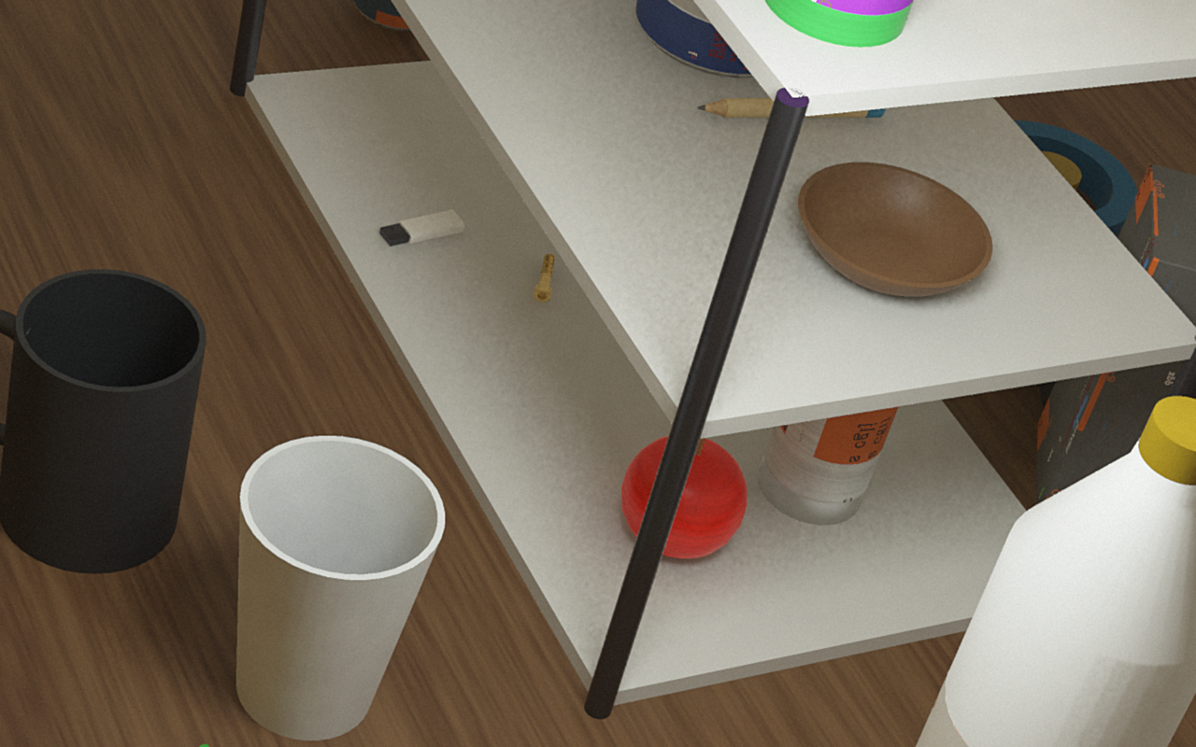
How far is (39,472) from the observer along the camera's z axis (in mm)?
1172

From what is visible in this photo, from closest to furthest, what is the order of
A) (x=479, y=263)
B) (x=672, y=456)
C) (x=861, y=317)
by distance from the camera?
(x=672, y=456) → (x=861, y=317) → (x=479, y=263)

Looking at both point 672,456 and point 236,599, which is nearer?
point 672,456

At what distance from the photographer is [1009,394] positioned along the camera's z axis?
57.28 inches

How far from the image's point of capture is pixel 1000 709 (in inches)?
39.46

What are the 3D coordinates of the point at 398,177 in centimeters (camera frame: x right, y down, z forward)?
(-11.0, -10.8, 146.8)

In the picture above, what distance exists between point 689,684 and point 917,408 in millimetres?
256

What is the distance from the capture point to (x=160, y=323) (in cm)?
120.6

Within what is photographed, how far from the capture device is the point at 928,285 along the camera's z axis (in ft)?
3.845

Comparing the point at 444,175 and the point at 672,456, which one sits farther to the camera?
the point at 444,175

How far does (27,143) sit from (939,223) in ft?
1.681

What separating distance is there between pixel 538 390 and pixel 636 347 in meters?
0.231

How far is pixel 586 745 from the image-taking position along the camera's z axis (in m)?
1.191

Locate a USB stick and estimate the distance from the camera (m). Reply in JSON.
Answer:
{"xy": [422, 228], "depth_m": 1.426}

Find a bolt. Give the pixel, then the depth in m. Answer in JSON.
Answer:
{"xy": [545, 280], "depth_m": 1.414}

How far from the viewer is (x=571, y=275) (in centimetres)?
143.5

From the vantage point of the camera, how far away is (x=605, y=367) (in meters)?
1.382

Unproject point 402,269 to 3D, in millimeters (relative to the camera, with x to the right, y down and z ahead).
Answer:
(-104, -55, 1407)

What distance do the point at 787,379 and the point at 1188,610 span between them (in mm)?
233
